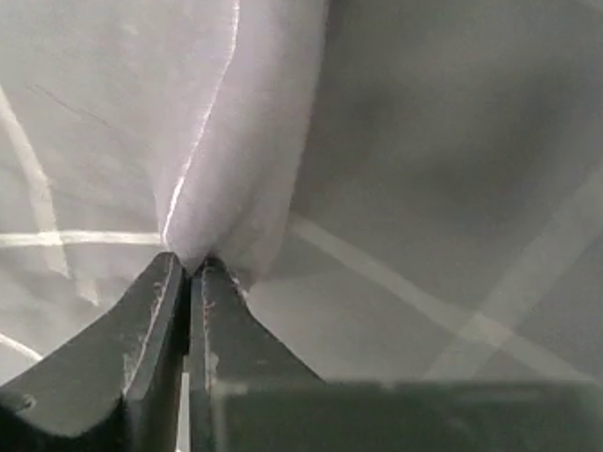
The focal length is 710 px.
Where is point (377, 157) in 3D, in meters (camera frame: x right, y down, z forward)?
(0.020, -0.019, 0.195)

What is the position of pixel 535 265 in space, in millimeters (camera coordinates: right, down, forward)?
(61, 10, 195)

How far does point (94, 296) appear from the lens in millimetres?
214

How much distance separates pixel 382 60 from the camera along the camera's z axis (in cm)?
18.7

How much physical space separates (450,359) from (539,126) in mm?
69

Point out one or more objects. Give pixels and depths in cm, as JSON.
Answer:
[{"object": "placemat", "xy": [513, 17], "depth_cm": 17.8}]

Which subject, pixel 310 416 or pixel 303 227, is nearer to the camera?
pixel 310 416

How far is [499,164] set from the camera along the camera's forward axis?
189 millimetres

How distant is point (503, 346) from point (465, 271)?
2.4 cm

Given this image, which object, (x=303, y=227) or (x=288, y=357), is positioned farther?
(x=303, y=227)

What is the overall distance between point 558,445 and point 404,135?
0.16 meters

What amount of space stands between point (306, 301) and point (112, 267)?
0.06 meters

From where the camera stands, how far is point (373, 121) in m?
0.19

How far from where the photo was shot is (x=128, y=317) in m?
0.10

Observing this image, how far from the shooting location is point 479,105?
7.30 inches

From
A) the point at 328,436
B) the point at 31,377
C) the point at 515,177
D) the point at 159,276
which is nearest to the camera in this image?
the point at 328,436

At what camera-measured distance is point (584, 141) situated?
0.18 meters

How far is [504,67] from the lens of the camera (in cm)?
18.1
